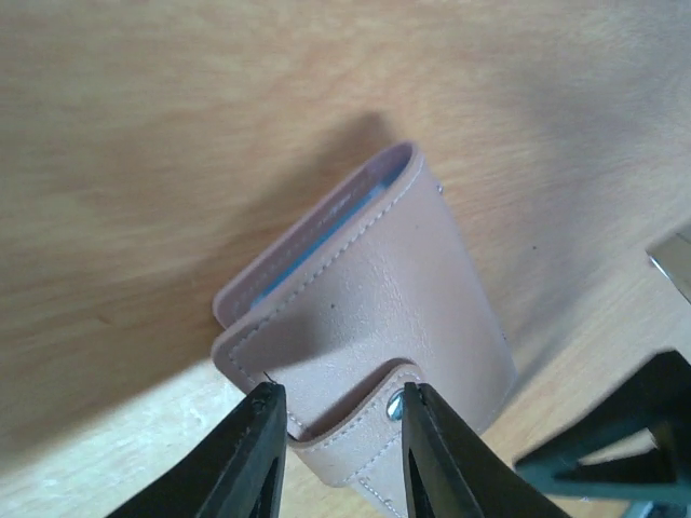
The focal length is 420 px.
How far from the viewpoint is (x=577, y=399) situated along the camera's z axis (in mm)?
252

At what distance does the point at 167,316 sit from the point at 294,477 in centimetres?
6.8

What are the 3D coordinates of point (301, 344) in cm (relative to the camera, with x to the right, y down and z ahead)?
(-1.0, 2.1, 10.1)

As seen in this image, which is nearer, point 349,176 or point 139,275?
point 139,275

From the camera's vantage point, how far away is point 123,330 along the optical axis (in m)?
0.093

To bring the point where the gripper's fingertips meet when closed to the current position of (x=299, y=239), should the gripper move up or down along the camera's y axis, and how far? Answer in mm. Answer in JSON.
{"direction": "up", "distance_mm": 38}

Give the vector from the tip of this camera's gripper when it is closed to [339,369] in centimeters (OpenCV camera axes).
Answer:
(-0.1, -0.5, 1.3)

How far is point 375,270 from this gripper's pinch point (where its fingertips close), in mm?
33

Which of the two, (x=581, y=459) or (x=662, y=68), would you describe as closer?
(x=581, y=459)

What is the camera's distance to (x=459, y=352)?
5.43 inches

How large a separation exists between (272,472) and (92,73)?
87 millimetres

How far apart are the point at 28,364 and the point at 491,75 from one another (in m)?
0.160

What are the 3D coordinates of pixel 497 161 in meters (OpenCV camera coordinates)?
(0.060, -0.036, 0.162)

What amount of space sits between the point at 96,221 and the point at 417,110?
9.6 centimetres

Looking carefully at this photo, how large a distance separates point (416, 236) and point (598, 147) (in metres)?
0.153

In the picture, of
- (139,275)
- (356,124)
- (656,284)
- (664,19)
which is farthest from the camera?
(656,284)

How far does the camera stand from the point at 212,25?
0.092 meters

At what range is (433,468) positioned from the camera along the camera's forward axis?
70 mm

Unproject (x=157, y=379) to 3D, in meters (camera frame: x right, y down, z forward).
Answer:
(-0.044, 0.029, 0.099)

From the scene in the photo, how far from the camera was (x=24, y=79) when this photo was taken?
2.96 inches

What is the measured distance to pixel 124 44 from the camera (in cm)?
8.3

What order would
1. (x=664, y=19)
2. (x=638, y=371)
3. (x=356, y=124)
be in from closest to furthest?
(x=356, y=124)
(x=638, y=371)
(x=664, y=19)

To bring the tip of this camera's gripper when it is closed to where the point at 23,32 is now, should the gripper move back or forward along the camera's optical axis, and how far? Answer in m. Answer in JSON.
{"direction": "back", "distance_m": 0.021}

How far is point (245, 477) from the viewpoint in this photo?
0.066 meters

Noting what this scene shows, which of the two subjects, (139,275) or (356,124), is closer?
(139,275)

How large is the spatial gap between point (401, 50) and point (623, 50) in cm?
15.2

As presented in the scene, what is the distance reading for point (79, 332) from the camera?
0.088m
